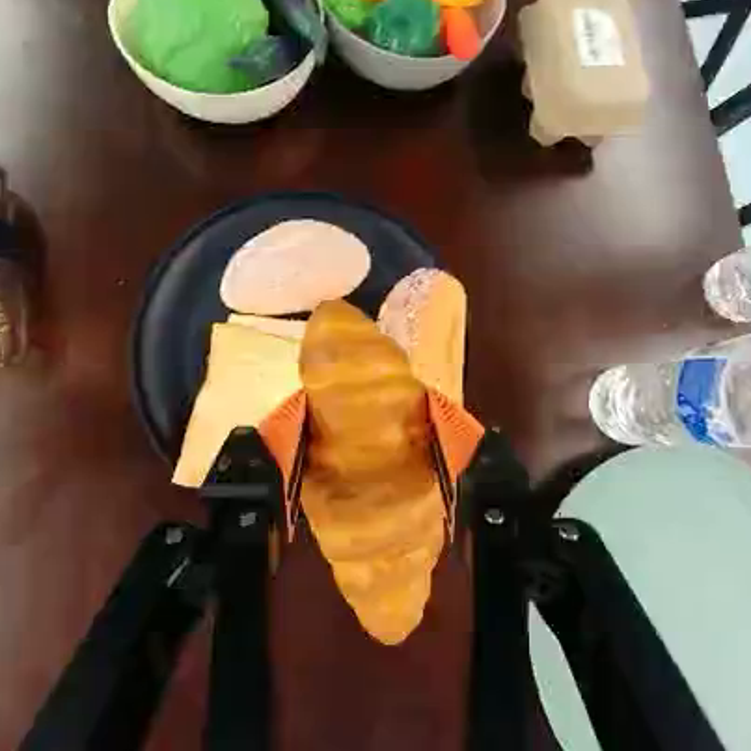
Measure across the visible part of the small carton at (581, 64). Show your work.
Actual size ≈ 10.0 cm
Opposite edges: (525, 69), (644, 60)
Size in pixels = √((644 - 525)² + (69 - 60)²) = 119 px
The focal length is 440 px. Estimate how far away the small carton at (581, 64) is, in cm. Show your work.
Distance = focal length × actual size / size in pixels = 440 × 10.0 / 119 = 37.0 cm
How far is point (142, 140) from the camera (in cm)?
37.9
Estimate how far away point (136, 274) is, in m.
0.350
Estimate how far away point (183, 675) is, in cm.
28.8
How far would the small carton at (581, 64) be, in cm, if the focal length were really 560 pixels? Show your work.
Distance = focal length × actual size / size in pixels = 560 × 10.0 / 119 = 47.1 cm
